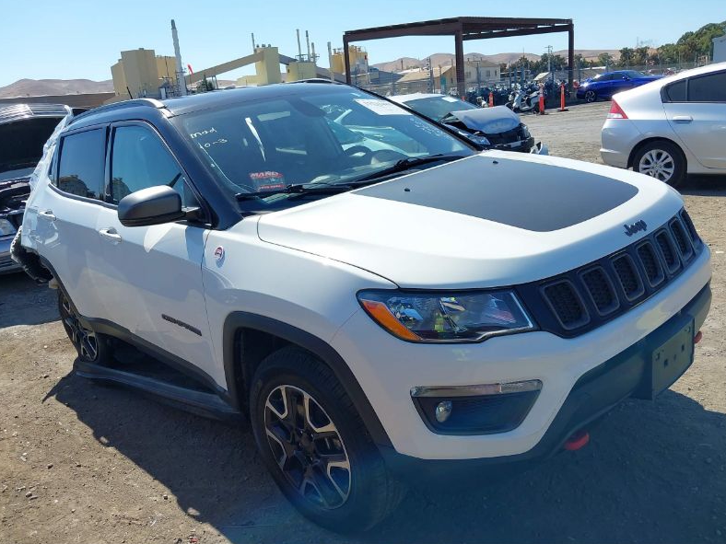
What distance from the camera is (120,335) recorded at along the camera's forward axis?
410cm

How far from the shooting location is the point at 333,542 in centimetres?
283

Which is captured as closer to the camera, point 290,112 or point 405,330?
point 405,330

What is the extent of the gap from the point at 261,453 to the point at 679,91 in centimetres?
755

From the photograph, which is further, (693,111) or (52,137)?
(693,111)

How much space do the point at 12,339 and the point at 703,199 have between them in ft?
25.2

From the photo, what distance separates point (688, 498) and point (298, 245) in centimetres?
198

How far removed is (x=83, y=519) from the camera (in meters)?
3.24

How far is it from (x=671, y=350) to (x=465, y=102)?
431 inches

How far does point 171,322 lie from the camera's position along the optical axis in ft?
11.0

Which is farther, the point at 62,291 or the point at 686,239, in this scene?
the point at 62,291

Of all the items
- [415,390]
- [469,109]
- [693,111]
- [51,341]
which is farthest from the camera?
[469,109]

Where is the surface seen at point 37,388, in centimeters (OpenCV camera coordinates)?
(-243, 87, 493)

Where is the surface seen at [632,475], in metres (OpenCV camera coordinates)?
(1.24, 0.93, 3.07)

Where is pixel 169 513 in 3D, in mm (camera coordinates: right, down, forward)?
(-934, 1168, 3211)

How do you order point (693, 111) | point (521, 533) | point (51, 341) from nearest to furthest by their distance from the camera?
point (521, 533), point (51, 341), point (693, 111)

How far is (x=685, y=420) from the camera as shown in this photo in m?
3.46

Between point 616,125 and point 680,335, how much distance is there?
21.9ft

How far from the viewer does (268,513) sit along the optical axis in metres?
3.10

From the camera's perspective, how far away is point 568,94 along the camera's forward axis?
34.5 metres

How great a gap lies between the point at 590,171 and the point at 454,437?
175 centimetres

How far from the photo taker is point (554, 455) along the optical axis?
2.37 m

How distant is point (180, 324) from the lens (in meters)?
3.30
